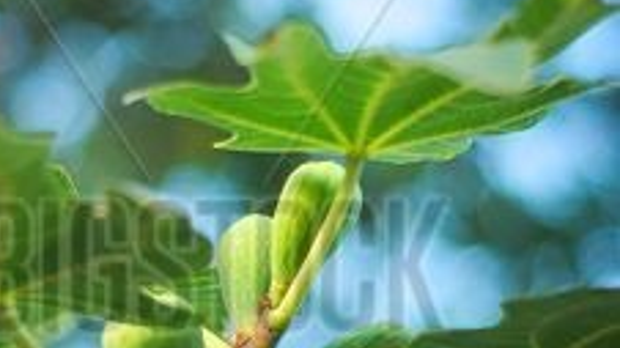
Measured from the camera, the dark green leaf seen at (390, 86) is 65.6 centimeters away.
